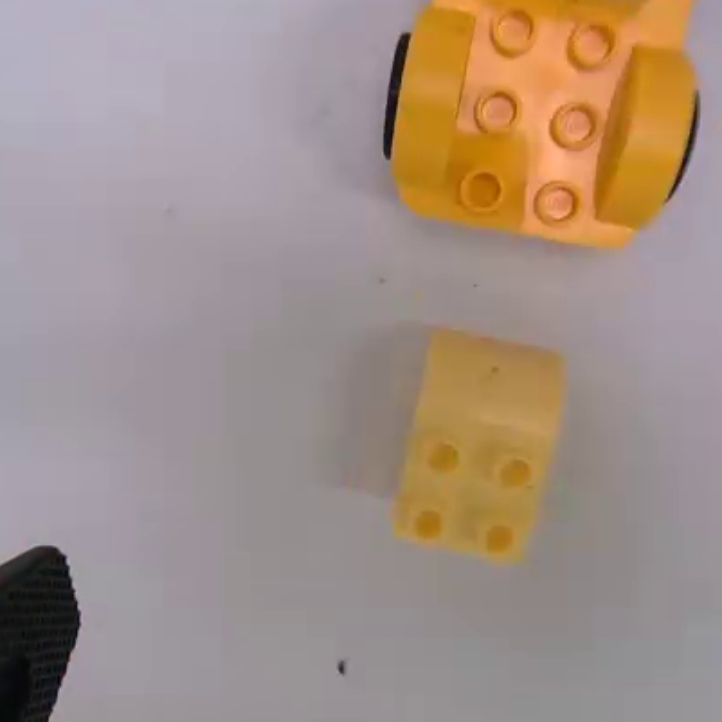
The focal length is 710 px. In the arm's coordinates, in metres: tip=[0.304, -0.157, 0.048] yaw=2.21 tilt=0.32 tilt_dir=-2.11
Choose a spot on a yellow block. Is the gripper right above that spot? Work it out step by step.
Yellow block: at (483, 445)
Spot straight below the gripper: (446, 445)
Gap right in the image: about 0.009 m
Gap up in the image: about 0.000 m
Image right, in the arm's axes = (cos(yaw), sin(yaw)) = (cos(2.21), sin(2.21)) = (-0.597, 0.803)
Image up, in the arm's axes = (-sin(yaw), cos(yaw)) = (-0.803, -0.597)
Move = gap right * image right + gap up * image up = 0.009 * (-0.597, 0.803) + 0.000 * (-0.803, -0.597) = (-0.005, 0.007) m
Goal = tip + move = (0.304, -0.157) + (-0.005, 0.007) = (0.299, -0.150) m
Length of the move = sqrt((-0.005)^2 + 0.007^2) = 0.009 m
Lined up (within 0.02 m)? 0.009 < 0.02, so yes
